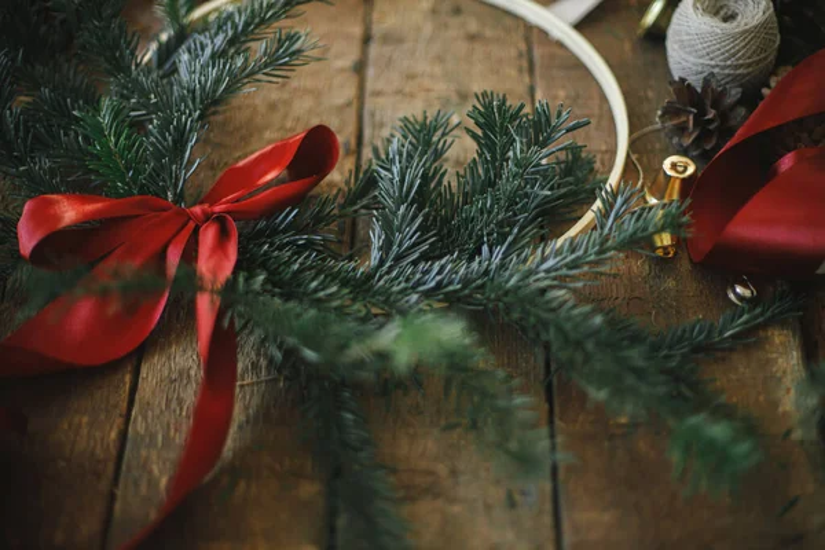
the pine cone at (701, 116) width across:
4.5 cm
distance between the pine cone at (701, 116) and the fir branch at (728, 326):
14.1 cm
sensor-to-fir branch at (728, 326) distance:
60.3 cm
